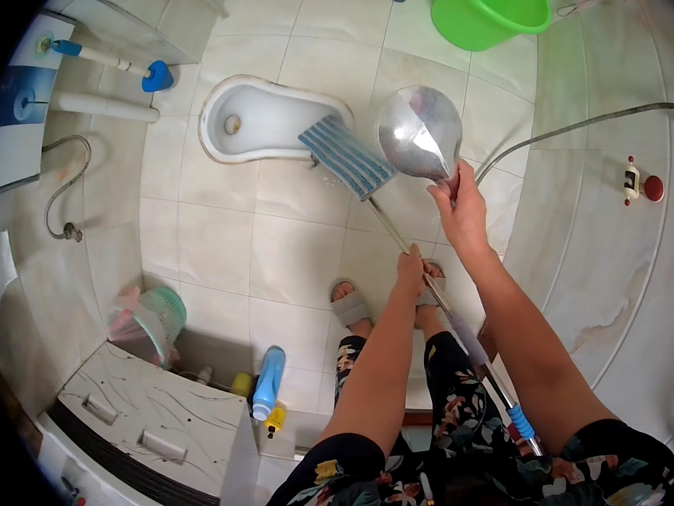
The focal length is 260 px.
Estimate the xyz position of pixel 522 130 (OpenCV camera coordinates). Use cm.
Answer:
(67.6, -45.2, 70.1)

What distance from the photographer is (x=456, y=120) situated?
0.987 ft

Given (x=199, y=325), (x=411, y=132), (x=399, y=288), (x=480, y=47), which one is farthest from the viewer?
(x=199, y=325)

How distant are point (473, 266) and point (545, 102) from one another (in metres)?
0.868

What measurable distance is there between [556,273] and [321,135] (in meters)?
0.845

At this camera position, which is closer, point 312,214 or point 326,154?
point 326,154

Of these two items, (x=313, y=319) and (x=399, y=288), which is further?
(x=313, y=319)

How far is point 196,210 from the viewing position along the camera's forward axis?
811mm

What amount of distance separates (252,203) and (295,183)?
158mm

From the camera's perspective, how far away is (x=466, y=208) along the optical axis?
1.062 ft

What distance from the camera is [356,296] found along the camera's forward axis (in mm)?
883

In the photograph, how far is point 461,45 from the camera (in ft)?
1.995

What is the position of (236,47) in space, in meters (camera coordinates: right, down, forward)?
(-0.371, -0.689, 0.637)

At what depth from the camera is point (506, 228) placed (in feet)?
2.757

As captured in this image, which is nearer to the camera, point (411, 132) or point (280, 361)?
point (411, 132)

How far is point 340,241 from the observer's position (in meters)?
0.855

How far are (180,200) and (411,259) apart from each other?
79.1 cm

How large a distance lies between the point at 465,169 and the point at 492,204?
640mm

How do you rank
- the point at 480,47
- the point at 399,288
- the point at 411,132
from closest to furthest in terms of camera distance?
the point at 411,132
the point at 399,288
the point at 480,47

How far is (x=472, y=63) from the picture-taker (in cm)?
63.2

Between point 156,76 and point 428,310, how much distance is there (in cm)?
118.7

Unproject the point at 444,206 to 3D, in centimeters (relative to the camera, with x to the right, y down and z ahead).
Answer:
(15.8, -6.9, 35.8)

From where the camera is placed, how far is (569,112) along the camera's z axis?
49.8 centimetres
